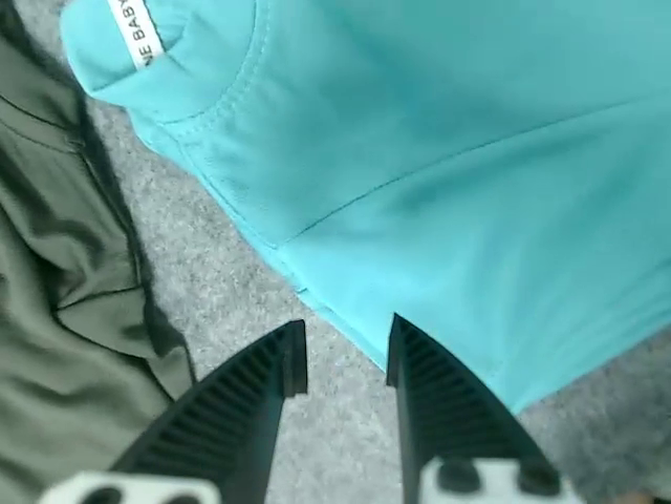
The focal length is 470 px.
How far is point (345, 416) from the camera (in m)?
0.19
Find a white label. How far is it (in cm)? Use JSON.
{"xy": [139, 29], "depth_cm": 16.4}
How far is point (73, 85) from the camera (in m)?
0.17
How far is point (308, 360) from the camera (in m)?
0.19
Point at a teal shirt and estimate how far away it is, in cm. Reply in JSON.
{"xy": [472, 158], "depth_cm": 16.1}
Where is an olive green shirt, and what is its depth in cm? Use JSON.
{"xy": [52, 316], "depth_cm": 17.4}
